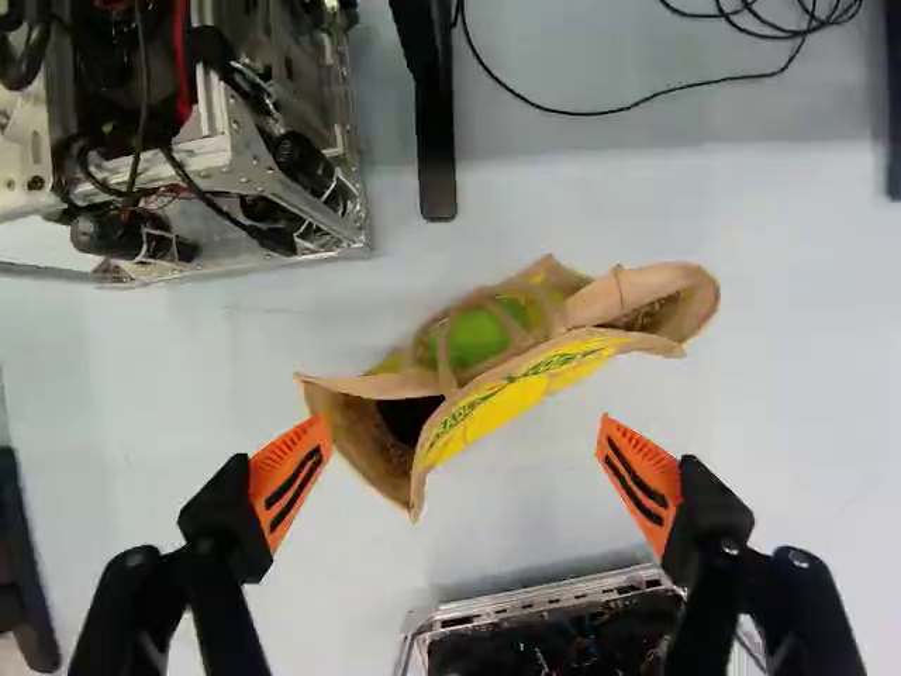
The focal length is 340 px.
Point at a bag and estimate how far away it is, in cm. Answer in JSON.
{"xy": [524, 337], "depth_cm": 41.6}
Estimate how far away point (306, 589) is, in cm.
75.1
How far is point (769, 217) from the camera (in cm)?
61.7
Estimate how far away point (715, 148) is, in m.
0.613
